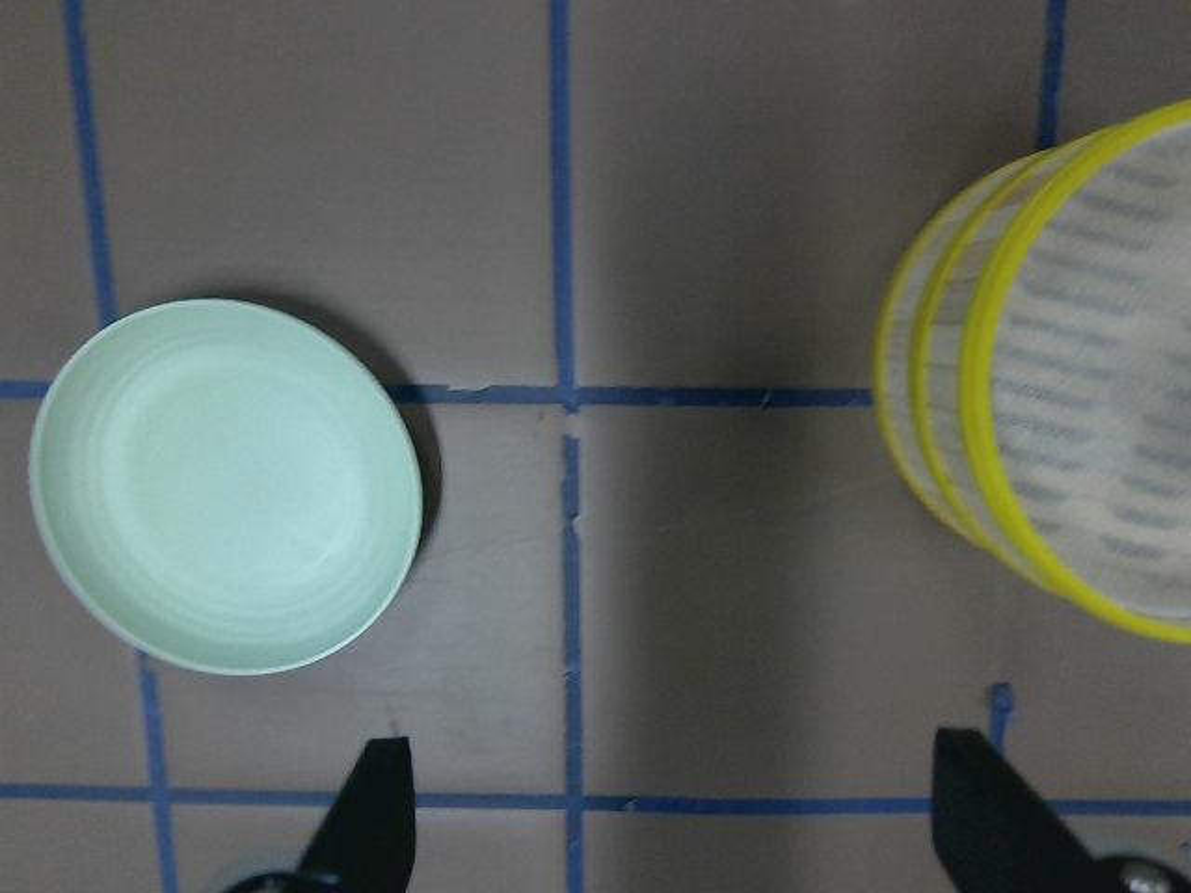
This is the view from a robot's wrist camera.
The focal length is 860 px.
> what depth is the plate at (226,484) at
Around 0.469 meters.
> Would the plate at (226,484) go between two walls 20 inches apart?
yep
